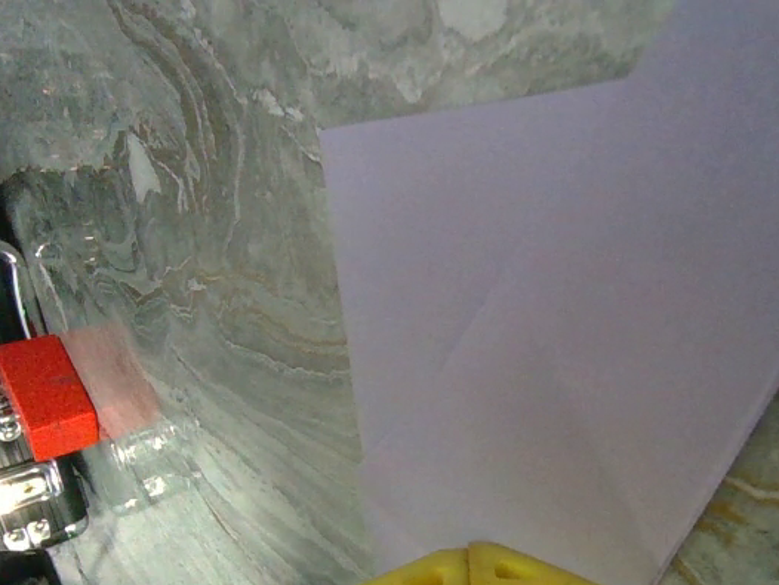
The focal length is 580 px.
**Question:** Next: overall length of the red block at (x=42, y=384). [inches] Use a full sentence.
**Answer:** The true length of the red block at (x=42, y=384), not its pixel size, is 2.6 inches.

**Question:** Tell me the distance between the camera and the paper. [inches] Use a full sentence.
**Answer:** The distance between the lens and the paper is 2.6 inches.

